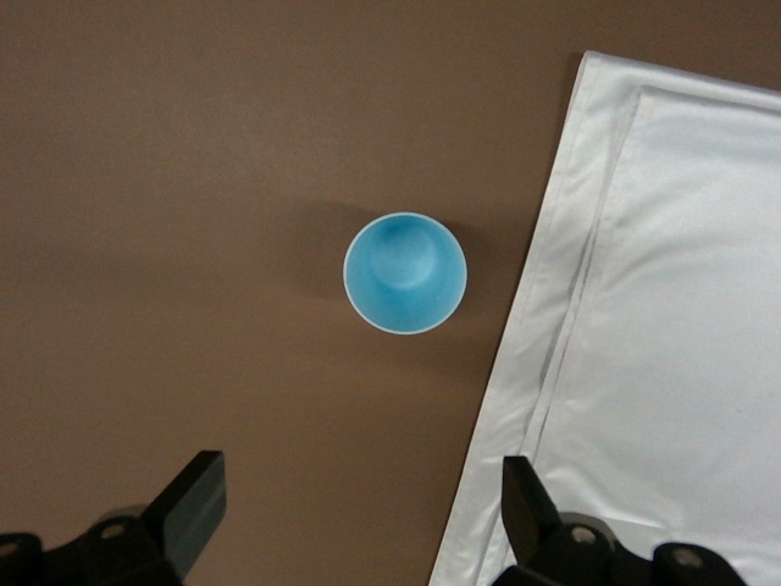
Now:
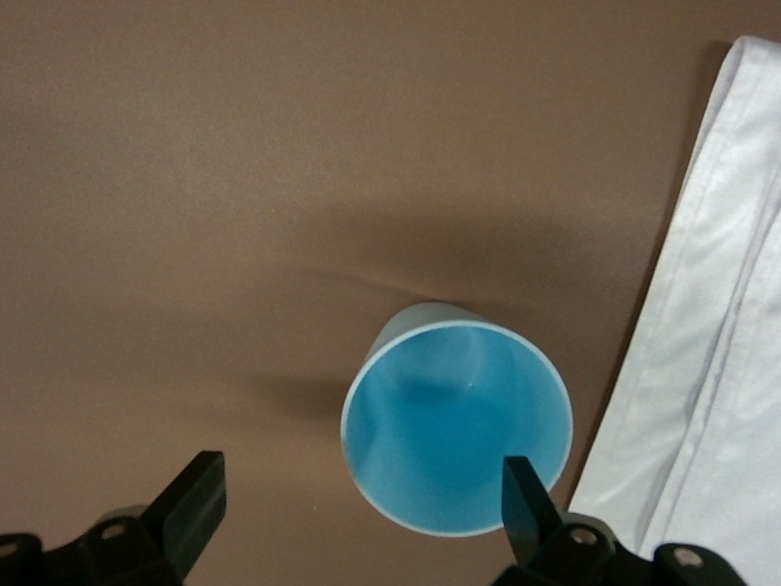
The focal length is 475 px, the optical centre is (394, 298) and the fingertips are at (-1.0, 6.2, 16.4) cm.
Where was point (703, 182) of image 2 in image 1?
[570, 142]
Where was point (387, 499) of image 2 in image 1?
[377, 319]
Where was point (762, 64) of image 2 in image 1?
[597, 67]
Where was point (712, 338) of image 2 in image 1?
[583, 244]
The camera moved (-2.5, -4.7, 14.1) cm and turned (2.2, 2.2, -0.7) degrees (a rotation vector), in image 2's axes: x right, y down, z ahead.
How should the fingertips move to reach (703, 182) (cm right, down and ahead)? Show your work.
Match in image 1: (570, 142)
Lens distortion: small
Corrected for the turn = (570, 142) rotated by (-2.2, -2.2, 0.7) degrees = (549, 166)
Disparity in x = 549 − 703 = -154 px
Pixels from centre = 549 − 394 = 155 px
Depth = (focal length × move right − pixels from centre × move ahead) / disparity = (475 × (-2.5) − 155 × 14.1) / (-154) = (-1187.5 − 2185.5) / (-154) = -3373 / (-154) = 21.9 cm
Right of the camera ≈ 14.4 cm
Down from the camera ≈ -5.4 cm
Offset = (right, down, depth) − fingertips = (14.4, -5.4, 21.9) − (-1.0, 6.2, 16.4) = (15.4, -11.6, 5.5) cm
Would closing now pinch that exact spot? no
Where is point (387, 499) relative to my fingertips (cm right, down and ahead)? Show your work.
Match in image 1: (377, 319)
Lens distortion: small
Corrected for the turn = (377, 319) rotated by (-2.2, -2.2, 0.7) degrees = (358, 337)
Disparity in y = 337 − 499 = -162 px
Pixels from centre = 337 − 298 = 39 px
Depth = (focal length × move down − pixels from centre × move ahead) / disparity = (475 × (-4.7) − 39 × 14.1) / (-162) = (-2232.5 − 549.9) / (-162) = -2782.4 / (-162) = 17.2 cm
Right of the camera = (x − centre x) × depth / focal length = (387 − 394) × 17.2 / 475 = -0.3 cm
Down from the camera = (y − centre y) × depth / focal length = (499 − 298) × 17.2 / 475 = 7.3 cm
Offset = (right, down, depth) − fingertips = (-0.3, 7.3, 17.2) − (-1.0, 6.2, 16.4) = (0.7, 1.1, 0.8) cm
Would closing now pinch that exact spot? maybe
